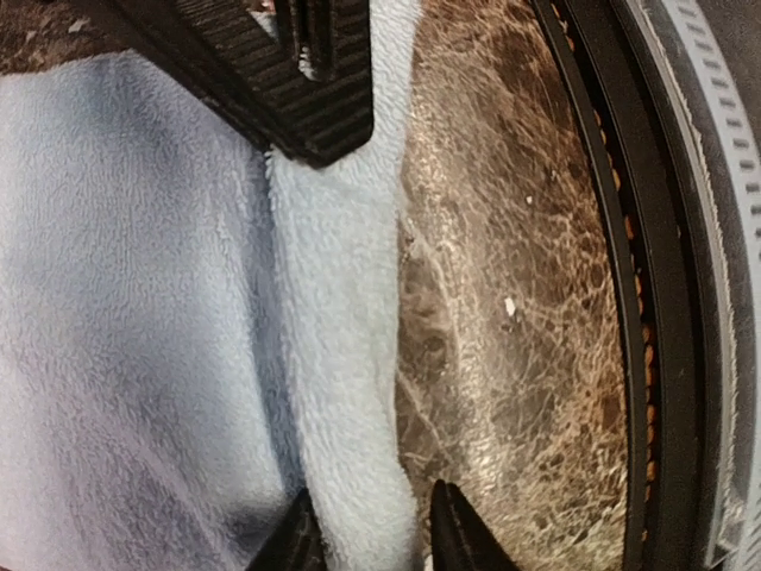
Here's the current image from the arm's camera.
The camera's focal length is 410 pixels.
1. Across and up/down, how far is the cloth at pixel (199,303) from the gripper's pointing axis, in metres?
Left: 0.044 metres and up: 0.045 metres.
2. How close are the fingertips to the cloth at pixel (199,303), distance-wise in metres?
0.066 metres.
